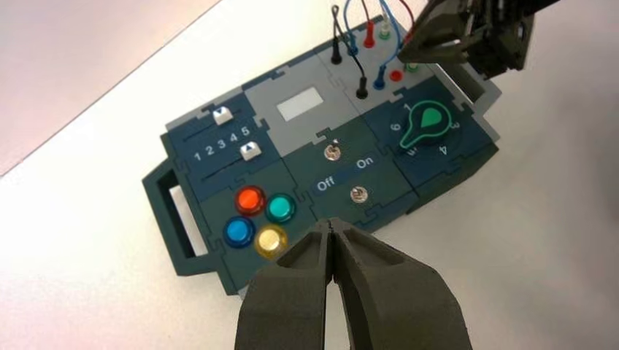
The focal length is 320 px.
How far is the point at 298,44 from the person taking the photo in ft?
1.53

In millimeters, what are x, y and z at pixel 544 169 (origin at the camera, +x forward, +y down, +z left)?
(356, -9, -268)

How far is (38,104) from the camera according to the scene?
16.98 inches

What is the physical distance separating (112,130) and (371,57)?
36.5cm

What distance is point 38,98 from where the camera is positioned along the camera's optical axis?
1.412 ft

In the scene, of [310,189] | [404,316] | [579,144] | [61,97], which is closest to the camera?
[404,316]

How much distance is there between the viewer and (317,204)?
1.047 feet

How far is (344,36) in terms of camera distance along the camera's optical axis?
0.38m

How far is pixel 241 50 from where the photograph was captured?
0.47 m

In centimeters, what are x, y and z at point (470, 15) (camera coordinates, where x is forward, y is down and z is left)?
(24.7, -12.8, -12.7)

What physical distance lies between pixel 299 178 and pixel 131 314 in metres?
0.24

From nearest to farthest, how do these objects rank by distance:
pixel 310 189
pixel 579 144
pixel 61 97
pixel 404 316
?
pixel 404 316 → pixel 310 189 → pixel 579 144 → pixel 61 97

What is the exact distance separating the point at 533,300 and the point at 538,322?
0.068 feet

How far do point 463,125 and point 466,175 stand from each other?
0.05 meters

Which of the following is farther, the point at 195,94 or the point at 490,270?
the point at 195,94

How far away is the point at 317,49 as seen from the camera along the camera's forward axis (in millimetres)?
382

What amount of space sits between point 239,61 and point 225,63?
0.02m

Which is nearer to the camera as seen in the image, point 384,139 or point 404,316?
point 404,316

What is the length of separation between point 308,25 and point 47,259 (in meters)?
0.47

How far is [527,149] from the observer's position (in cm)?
36.5

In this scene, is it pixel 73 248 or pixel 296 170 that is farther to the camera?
pixel 73 248

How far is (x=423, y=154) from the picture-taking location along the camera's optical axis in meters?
0.33

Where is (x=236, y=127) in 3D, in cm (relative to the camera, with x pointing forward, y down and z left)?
(35.7, -5.7, 8.2)
